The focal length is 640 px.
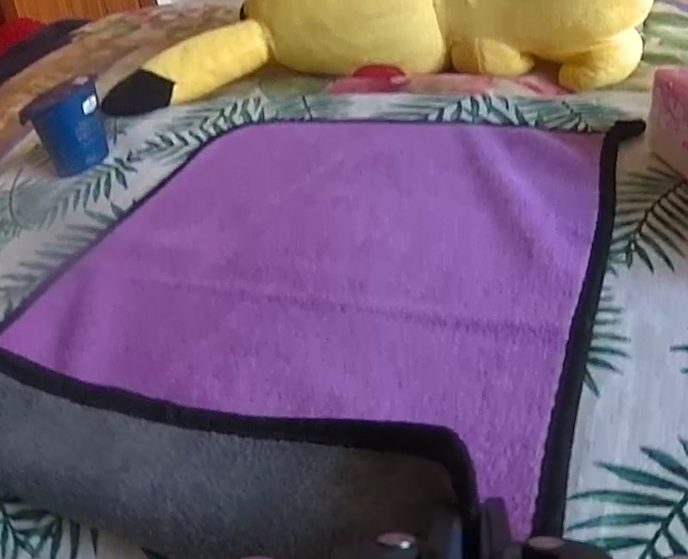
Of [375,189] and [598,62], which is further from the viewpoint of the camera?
[598,62]

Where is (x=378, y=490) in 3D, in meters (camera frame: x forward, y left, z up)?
(0.143, -0.007, -0.049)

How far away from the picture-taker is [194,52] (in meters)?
0.544

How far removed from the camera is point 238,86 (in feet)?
1.841

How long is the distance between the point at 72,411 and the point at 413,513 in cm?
11.3

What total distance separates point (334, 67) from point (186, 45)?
0.460 ft

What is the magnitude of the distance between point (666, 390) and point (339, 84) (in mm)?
411

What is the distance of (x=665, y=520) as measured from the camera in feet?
0.549

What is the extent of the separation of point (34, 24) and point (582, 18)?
2.598 ft

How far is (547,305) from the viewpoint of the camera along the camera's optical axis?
248mm

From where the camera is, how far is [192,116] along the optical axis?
51.6cm

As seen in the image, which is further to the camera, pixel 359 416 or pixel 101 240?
pixel 101 240

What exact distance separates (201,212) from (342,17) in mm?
251

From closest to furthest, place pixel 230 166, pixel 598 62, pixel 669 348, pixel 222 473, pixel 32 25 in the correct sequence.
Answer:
pixel 222 473 < pixel 669 348 < pixel 230 166 < pixel 598 62 < pixel 32 25

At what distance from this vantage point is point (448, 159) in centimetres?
35.9

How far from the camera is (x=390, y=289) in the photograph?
27.4cm

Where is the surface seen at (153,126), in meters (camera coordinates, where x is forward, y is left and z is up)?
(0.508, 0.161, 0.129)

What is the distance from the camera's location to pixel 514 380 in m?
0.220

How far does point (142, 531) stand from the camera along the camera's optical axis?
0.172 m

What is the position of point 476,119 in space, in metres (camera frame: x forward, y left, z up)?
(0.409, -0.084, 0.107)

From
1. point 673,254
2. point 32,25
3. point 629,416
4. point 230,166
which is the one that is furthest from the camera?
point 32,25

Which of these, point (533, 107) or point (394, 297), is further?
point (533, 107)

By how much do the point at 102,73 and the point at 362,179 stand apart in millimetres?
504
